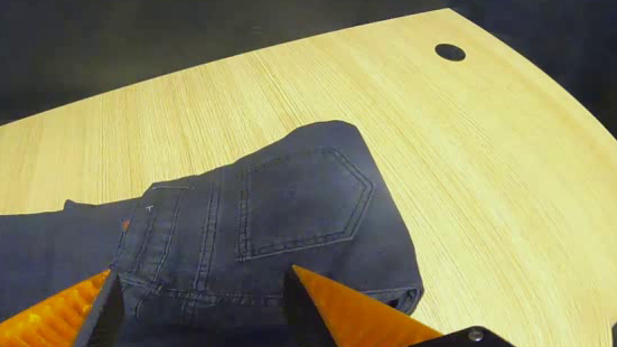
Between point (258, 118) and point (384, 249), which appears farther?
point (258, 118)

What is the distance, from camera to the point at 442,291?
1.038 ft

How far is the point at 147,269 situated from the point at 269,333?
0.436ft

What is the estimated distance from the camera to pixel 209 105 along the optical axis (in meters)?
0.499

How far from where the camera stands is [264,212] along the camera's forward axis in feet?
1.143

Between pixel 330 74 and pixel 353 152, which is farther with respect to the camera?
pixel 330 74

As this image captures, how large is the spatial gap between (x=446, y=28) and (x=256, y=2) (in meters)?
0.410

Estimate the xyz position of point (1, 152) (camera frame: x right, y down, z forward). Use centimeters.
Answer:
(-48.4, -2.3, 42.3)

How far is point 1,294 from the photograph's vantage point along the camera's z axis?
0.271 m

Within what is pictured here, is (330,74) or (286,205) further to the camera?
(330,74)

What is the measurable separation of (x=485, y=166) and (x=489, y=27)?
585 mm

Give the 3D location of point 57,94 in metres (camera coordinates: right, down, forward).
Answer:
(-0.409, -0.144, 0.476)

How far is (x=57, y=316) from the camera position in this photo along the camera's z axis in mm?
93

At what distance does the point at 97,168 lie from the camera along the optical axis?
0.414 m

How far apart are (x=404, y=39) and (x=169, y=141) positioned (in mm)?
478

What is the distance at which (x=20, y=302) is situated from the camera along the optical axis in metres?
0.271

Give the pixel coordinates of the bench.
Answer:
(514, 163)

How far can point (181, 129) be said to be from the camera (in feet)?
1.530
